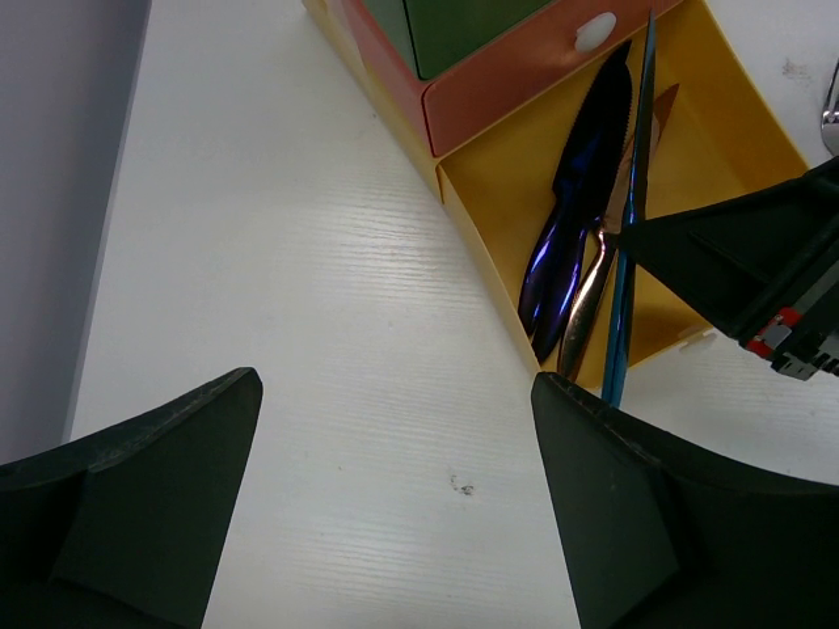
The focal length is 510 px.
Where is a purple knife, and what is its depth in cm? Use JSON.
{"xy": [577, 197], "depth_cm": 33.8}
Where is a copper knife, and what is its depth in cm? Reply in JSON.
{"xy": [590, 288], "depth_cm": 33.1}
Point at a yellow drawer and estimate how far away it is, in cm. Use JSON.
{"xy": [734, 118], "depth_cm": 31.2}
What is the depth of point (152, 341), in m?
0.372
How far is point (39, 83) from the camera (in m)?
0.368
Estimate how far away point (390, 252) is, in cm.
35.9
